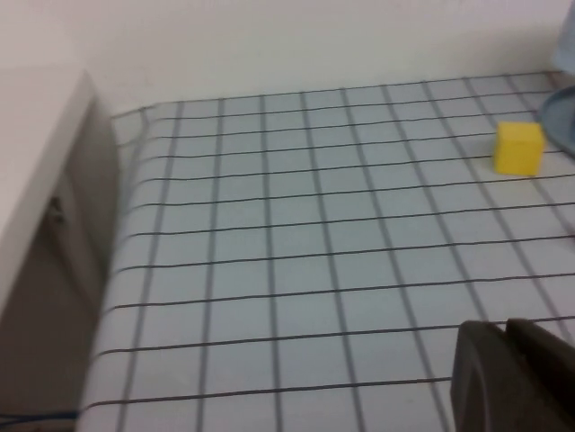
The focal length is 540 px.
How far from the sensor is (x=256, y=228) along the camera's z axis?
520 millimetres

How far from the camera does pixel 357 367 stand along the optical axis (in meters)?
0.39

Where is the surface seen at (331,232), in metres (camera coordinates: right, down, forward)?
(0.037, 0.010, 0.509)

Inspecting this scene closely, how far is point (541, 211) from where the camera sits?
0.52m

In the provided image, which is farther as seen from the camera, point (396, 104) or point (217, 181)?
point (396, 104)

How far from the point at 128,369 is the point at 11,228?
17.9 cm

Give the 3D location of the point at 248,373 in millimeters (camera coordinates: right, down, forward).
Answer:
(-30, 109, 391)

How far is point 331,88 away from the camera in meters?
0.75

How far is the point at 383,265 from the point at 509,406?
0.39 meters

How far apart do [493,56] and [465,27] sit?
0.06 m

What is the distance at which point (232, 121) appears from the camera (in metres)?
0.69

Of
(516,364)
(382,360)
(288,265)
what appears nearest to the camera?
(516,364)

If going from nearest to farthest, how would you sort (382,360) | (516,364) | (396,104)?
(516,364)
(382,360)
(396,104)

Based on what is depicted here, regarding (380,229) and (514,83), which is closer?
(380,229)

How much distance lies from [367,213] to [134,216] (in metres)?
0.23

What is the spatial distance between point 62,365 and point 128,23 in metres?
0.52

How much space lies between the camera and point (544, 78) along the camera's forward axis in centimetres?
74.3

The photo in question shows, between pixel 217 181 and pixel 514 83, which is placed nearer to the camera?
pixel 217 181

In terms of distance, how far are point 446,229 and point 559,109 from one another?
0.906ft

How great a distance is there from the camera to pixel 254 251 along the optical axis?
19.41 inches

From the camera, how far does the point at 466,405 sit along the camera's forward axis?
0.11 m

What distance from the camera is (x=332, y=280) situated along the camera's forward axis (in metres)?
0.46

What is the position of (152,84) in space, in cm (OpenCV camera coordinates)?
(-18.4, -18.2, 72.8)
